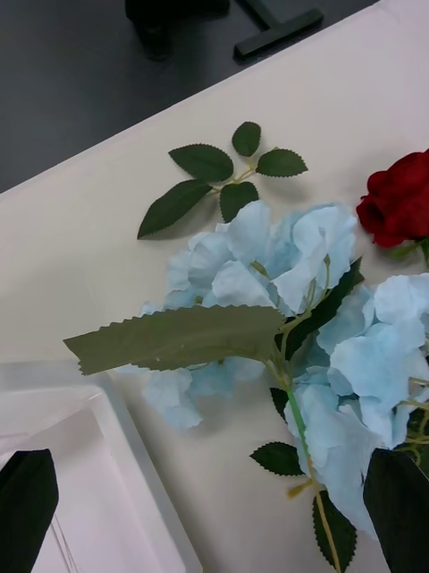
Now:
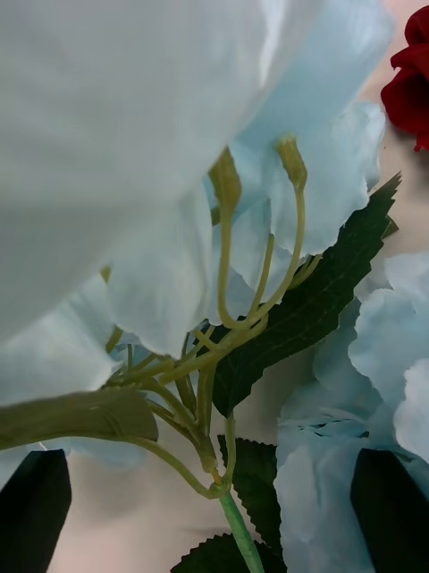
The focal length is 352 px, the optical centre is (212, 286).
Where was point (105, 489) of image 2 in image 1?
[208, 417]
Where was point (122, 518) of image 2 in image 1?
[218, 434]
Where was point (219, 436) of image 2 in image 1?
[271, 389]
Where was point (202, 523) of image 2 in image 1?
[263, 436]
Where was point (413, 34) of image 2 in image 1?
[371, 189]
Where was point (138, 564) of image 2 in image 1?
[228, 459]
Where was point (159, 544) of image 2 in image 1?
[239, 448]
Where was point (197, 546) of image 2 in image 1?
[261, 448]
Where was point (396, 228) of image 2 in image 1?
[365, 280]
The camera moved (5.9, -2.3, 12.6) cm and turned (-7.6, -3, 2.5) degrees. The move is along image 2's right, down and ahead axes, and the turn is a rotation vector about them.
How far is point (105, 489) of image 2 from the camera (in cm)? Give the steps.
Same point in image 1: (208, 417)
Lens distortion: small
With the camera's turn undone = (208, 417) rotated by (7.6, 3, -2.5) degrees = (231, 366)
Parallax in x = 231 - 105 = 126 px
Pixels from centre = 231 - 212 = 19 px
Depth = (focal length · move right - pixels from centre · move ahead) / parallax = (352 · 5.9 - 19 · 12.6) / 126 = (2076.8 - 239.4) / 126 = 1837.4 / 126 = 14.6 cm
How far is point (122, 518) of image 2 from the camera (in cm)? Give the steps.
Same point in image 1: (218, 434)
Lens distortion: small
With the camera's turn undone = (218, 434) rotated by (7.6, 3, -2.5) degrees = (241, 381)
Parallax in y = 381 - 518 = -137 px
Pixels from centre = 381 - 286 = 95 px
Depth = (focal length · move down - pixels from centre · move ahead) / parallax = (352 · (-2.3) - 95 · 12.6) / (-137) = (-809.6 - 1197) / (-137) = -2006.6 / (-137) = 14.6 cm
